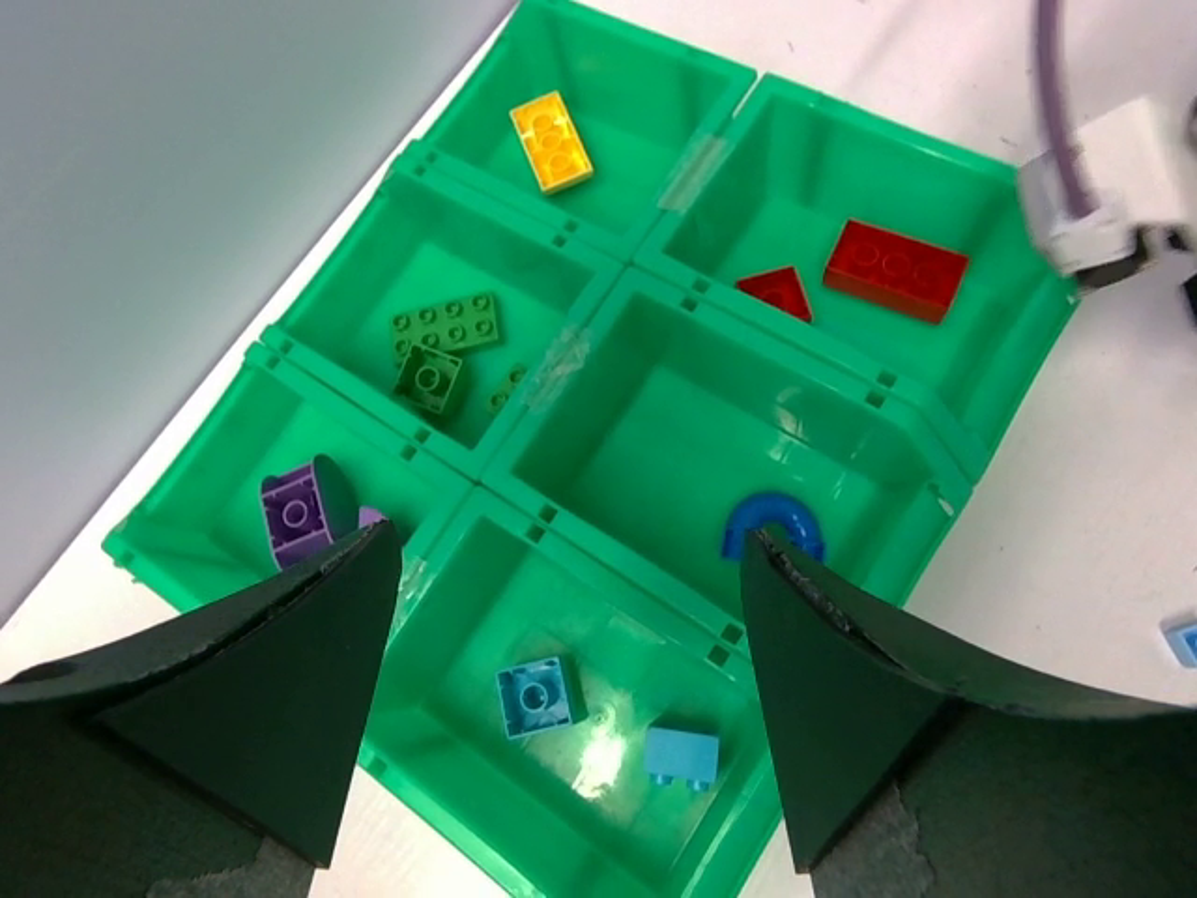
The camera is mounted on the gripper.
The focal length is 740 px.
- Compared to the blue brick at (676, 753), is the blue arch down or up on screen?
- up
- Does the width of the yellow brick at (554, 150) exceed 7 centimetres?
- no
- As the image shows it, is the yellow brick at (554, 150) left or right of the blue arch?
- left
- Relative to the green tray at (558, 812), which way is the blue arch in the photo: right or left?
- right
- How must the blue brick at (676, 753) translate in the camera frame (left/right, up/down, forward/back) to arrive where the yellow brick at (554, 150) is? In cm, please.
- 5.9 centimetres to the left, 30.6 centimetres up and 11.5 centimetres forward
